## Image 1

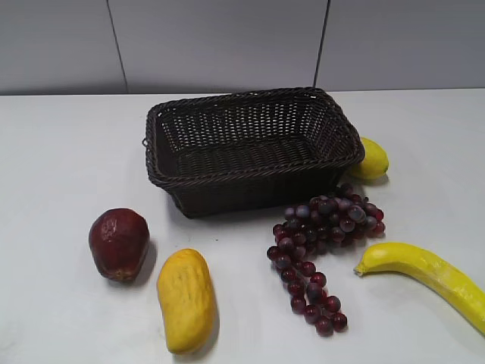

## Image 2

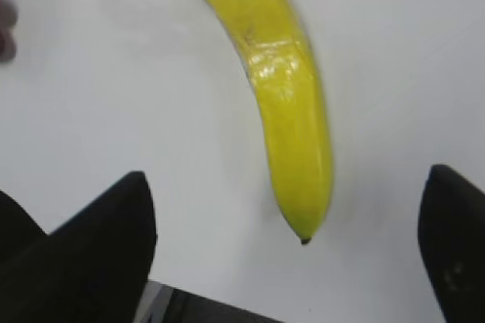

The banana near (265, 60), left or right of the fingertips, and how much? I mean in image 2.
0.010 m left, approximately.
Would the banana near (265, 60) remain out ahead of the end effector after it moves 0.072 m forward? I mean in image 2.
yes
